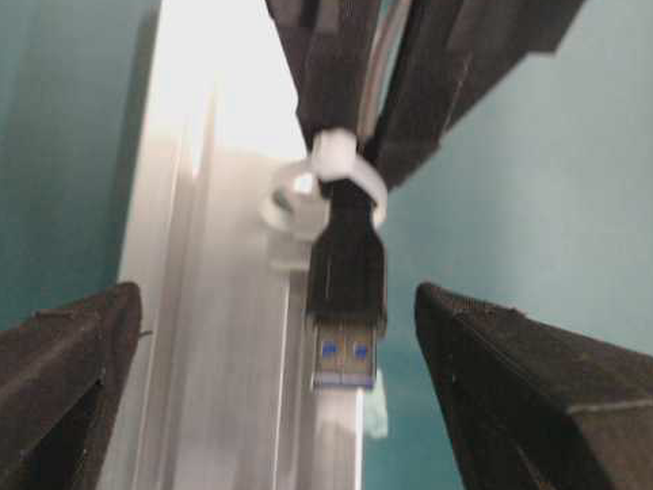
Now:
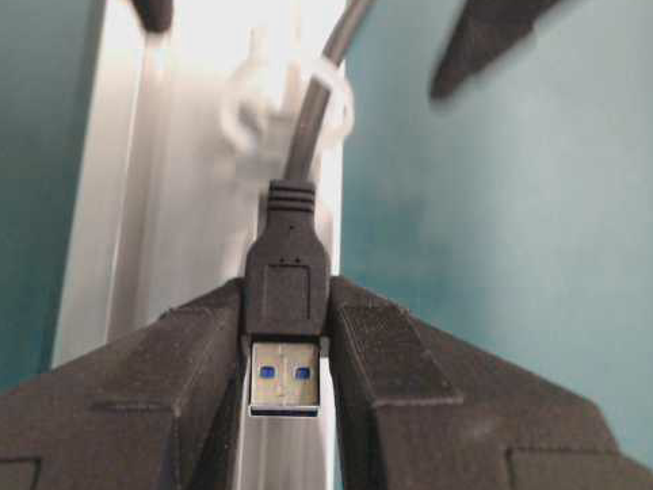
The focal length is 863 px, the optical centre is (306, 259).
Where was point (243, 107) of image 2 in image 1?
[277, 192]
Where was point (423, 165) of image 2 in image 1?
[442, 246]
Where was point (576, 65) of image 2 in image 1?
[586, 154]
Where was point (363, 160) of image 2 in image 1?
[386, 239]
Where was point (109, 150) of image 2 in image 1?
[149, 227]
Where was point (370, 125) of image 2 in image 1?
[393, 206]
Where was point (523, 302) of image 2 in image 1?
hidden
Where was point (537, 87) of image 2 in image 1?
[549, 174]
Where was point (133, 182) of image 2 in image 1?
[171, 257]
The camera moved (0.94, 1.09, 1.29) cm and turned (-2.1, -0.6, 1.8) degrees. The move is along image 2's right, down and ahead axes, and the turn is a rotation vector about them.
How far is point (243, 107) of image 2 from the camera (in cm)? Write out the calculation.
Same point in image 1: (277, 192)
Lens distortion: small
With the camera's turn undone = (277, 192) rotated by (2.1, 0.6, -1.8) degrees = (283, 161)
Parallax in y = 161 - 107 = 54 px
Pixels from centre = 161 - 259 = -98 px
Depth = (focal length * move down - pixels from centre * move ahead) / parallax = (863 * 1.09 - (-98) * 1.29) / 54 = (940.67 - (-126.42)) / 54 = 1067.09 / 54 = 19.8 cm
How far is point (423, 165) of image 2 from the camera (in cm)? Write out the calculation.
Same point in image 1: (442, 246)
Lens distortion: small
With the camera's turn undone = (442, 246) rotated by (2.1, 0.6, -1.8) degrees = (450, 210)
Parallax in y = 210 - 165 = 45 px
Pixels from centre = 210 - 259 = -49 px
Depth = (focal length * move down - pixels from centre * move ahead) / parallax = (863 * 1.09 - (-49) * 1.29) / 45 = (940.67 - (-63.21)) / 45 = 1003.88 / 45 = 22.3 cm
